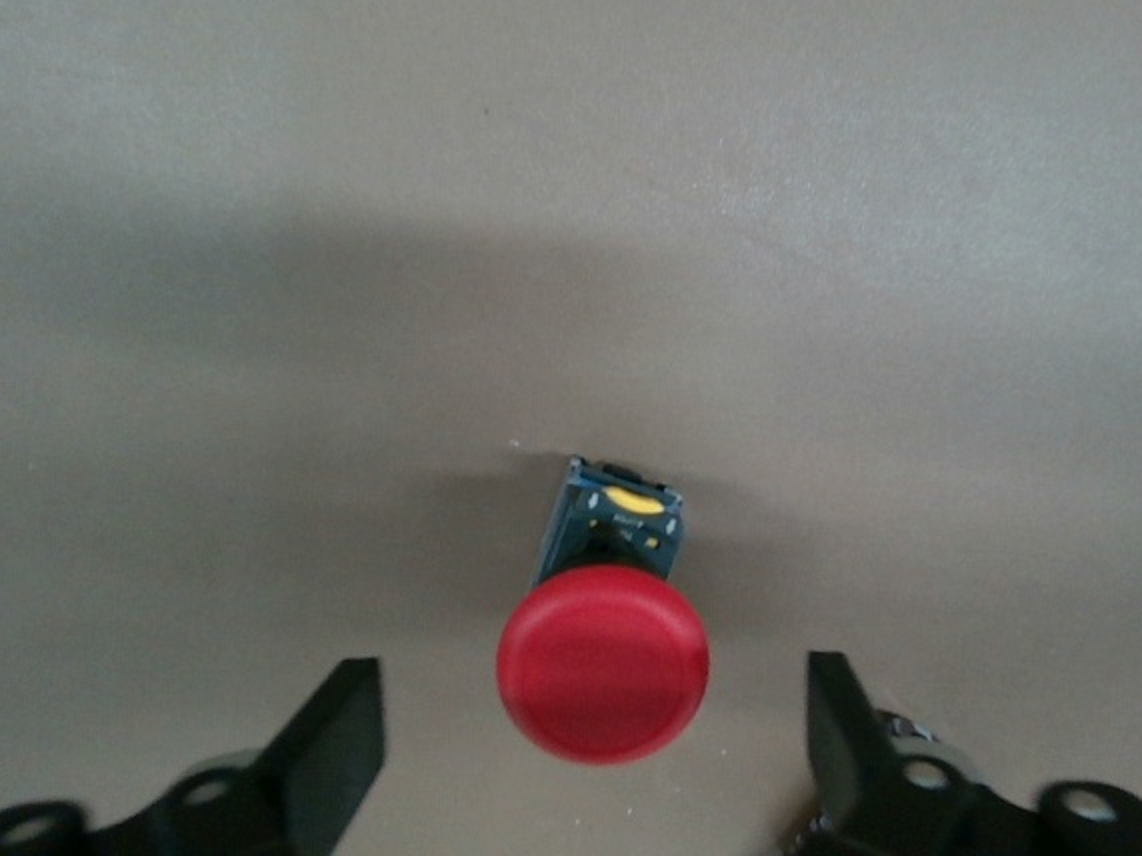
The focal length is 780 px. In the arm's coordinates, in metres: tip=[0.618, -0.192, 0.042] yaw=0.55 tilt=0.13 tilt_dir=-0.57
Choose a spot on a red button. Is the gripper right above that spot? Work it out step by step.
Red button: pixel (603, 651)
Spot straight below the gripper: (597, 677)
Gap right in the picture ~ 0.002 m
Gap up in the picture ~ 0.020 m
Picture right, in the arm's axes = (cos(yaw), sin(yaw)) = (cos(0.55), sin(0.55)) = (0.853, 0.523)
Picture up, in the arm's axes = (-sin(yaw), cos(yaw)) = (-0.523, 0.853)
Move = gap right * picture right + gap up * picture up = 0.002 * (0.853, 0.523) + 0.020 * (-0.523, 0.853) = (-0.009, 0.018) m
Goal = tip + move = (0.618, -0.192) + (-0.009, 0.018) = (0.609, -0.174) m
Length of the move = sqrt((-0.009)**2 + 0.018**2) = 0.02012 m
Lined up (within 0.02 m)? 0.02012 >= 0.02, so no
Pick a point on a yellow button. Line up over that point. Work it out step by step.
Yellow button: pixel (629, 501)
Spot straight below the gripper: (597, 677)
Gap right in the picture ~ 0.008 m
Gap up in the picture ~ 0.034 m
Picture right, in the arm's axes = (cos(yaw), sin(yaw)) = (cos(0.55), sin(0.55)) = (0.853, 0.523)
Picture up, in the arm's axes = (-sin(yaw), cos(yaw)) = (-0.523, 0.853)
Move = gap right * picture right + gap up * picture up = 0.008 * (0.853, 0.523) + 0.034 * (-0.523, 0.853) = (-0.011, 0.033) m
Goal = tip + move = (0.618, -0.192) + (-0.011, 0.033) = (0.607, -0.159) m
Length of the move = sqrt((-0.011)**2 + 0.033**2) = 0.035 m
Lined up already (within 0.02 m)? 0.035 >= 0.02, so no
